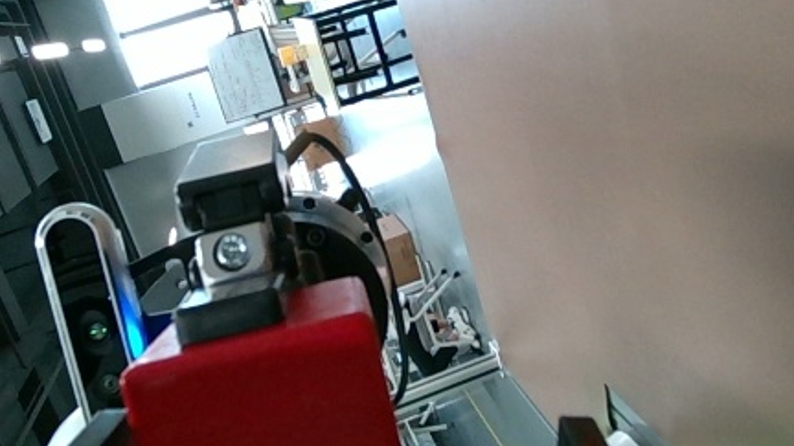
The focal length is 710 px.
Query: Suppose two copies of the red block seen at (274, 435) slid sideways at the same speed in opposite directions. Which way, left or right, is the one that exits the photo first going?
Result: Left.
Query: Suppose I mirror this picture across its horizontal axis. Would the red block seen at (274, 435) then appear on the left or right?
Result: Left.
